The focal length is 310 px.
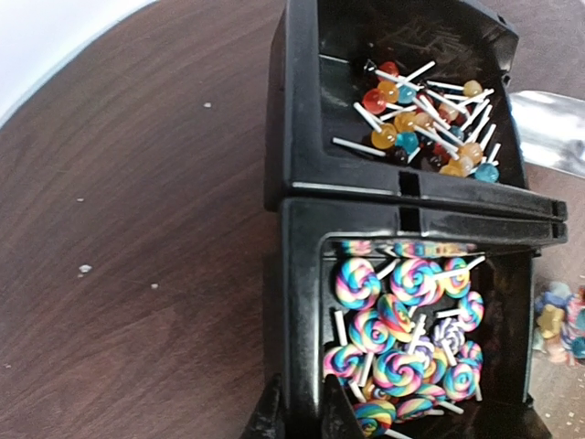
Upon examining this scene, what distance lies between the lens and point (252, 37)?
0.201 meters

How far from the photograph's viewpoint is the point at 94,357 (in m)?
0.165

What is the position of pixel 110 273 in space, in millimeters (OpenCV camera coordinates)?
(-123, 30, 173)

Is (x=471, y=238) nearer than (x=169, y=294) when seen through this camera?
Yes

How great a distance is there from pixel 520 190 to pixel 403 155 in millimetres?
80

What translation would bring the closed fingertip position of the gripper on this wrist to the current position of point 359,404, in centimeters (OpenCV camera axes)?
(3.0, 4.0, 5.0)

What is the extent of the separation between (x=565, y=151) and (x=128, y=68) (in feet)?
1.128

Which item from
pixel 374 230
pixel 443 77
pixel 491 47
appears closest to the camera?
pixel 374 230

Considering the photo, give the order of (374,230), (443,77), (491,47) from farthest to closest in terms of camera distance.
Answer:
(443,77) → (491,47) → (374,230)

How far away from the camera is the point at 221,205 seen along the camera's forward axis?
0.183 m

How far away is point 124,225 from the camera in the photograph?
0.178 meters

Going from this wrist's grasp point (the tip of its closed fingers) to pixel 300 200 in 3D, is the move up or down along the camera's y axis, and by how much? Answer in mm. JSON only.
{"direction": "up", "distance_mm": 60}

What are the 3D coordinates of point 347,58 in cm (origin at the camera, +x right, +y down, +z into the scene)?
(3.0, -10.7, 17.3)

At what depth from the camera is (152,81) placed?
0.193 meters

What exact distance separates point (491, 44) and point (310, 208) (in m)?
0.171

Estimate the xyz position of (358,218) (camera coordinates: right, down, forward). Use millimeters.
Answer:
(15, -3, 80)

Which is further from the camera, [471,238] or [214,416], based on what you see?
[214,416]

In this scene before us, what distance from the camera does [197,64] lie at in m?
0.196

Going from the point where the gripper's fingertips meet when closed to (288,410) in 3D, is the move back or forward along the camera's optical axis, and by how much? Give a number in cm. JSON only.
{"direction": "back", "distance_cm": 2.5}

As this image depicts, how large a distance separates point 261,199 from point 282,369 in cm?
12.6

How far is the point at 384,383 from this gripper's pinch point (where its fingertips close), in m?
0.077

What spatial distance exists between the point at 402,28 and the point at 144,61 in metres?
0.187

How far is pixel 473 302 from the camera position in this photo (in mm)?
170

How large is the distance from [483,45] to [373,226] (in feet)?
0.524

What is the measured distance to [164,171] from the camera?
184 mm

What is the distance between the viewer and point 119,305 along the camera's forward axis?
0.561 ft

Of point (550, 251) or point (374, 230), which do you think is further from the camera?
point (550, 251)
